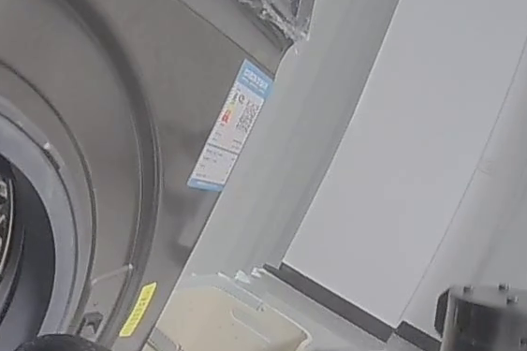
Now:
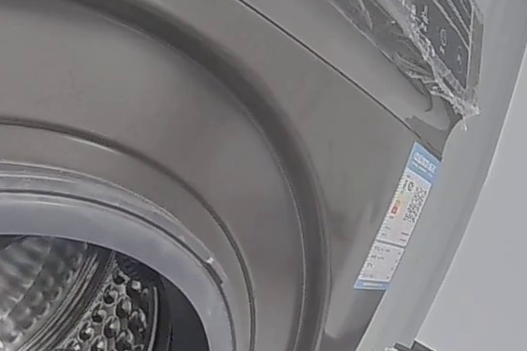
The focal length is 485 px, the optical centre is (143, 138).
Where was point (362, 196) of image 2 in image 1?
[192, 103]
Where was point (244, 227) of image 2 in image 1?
[81, 121]
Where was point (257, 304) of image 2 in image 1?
[97, 194]
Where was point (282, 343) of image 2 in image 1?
[125, 233]
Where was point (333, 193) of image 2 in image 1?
[163, 96]
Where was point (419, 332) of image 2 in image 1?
[287, 253]
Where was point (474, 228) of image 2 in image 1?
[339, 160]
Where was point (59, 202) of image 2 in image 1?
out of view
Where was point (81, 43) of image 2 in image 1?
out of view
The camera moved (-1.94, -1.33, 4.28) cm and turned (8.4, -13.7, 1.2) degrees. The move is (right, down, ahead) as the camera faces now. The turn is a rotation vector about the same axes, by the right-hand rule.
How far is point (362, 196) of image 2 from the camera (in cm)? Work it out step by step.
Match in image 1: (192, 103)
Lens distortion: too large to triangulate
Depth by eye ≈ 28.4 cm
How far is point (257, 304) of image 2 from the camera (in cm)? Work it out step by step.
Match in image 1: (97, 194)
Lens distortion: too large to triangulate
Depth by eye ≈ 27.2 cm
